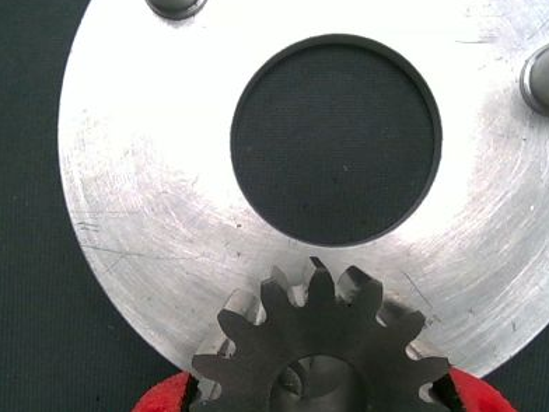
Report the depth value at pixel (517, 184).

13.3 cm.

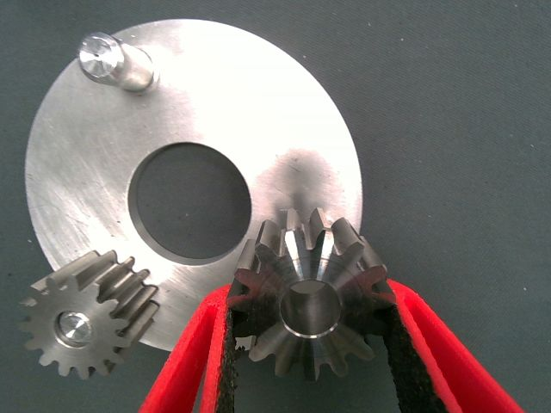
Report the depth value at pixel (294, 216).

10.5 cm.

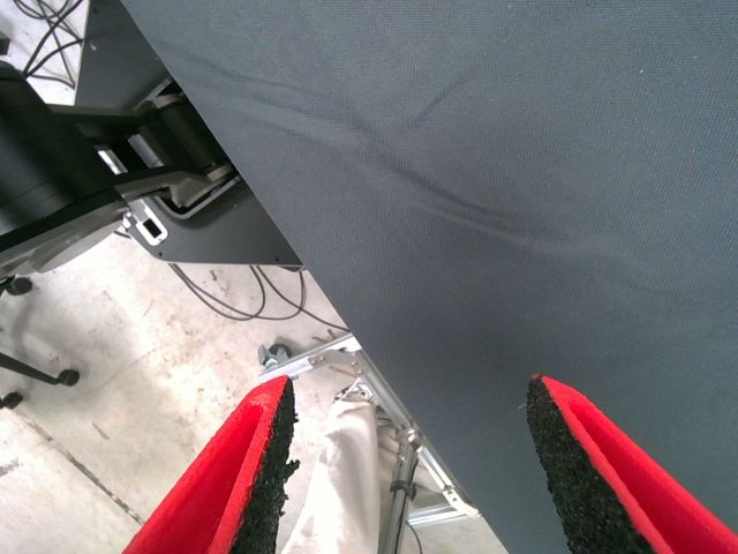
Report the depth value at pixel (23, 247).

36.2 cm.

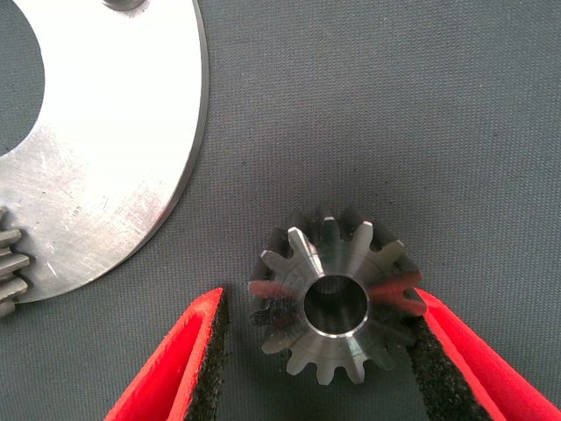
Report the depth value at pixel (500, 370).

6.5 cm.

